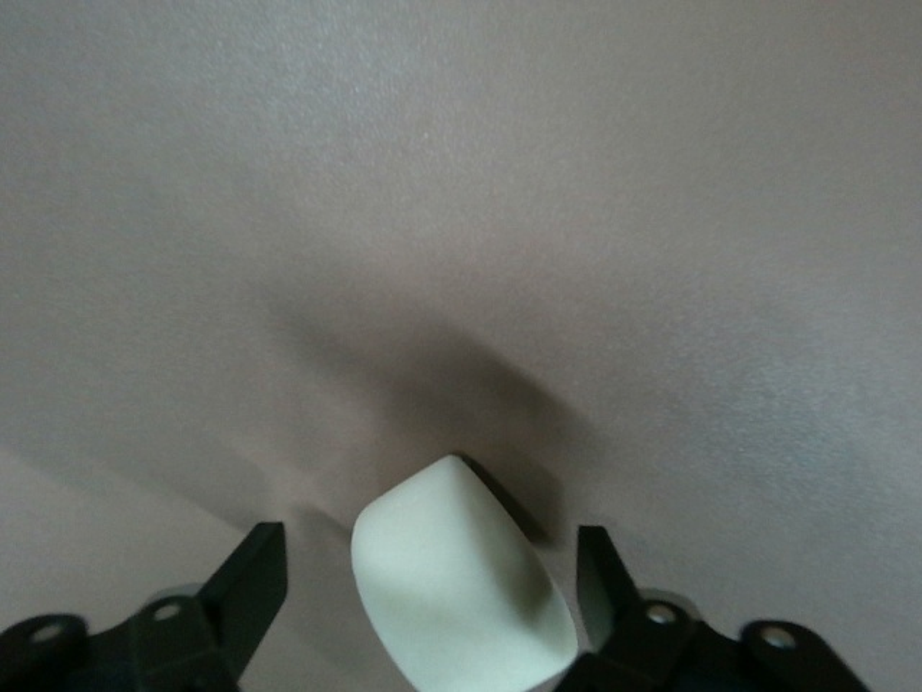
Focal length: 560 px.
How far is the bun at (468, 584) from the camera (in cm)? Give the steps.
True span: about 4.4 cm
Edge pixels: (380, 638), (532, 546)
Span in pixels = sqrt((532 - 380)^2 + (638 - 546)^2) = 178 px
Depth = focal length * true span / span in pixels = 560 * 4.4 / 178 = 13.8 cm
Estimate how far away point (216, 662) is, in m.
0.09
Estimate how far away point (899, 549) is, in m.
0.16
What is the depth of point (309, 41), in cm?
13.4
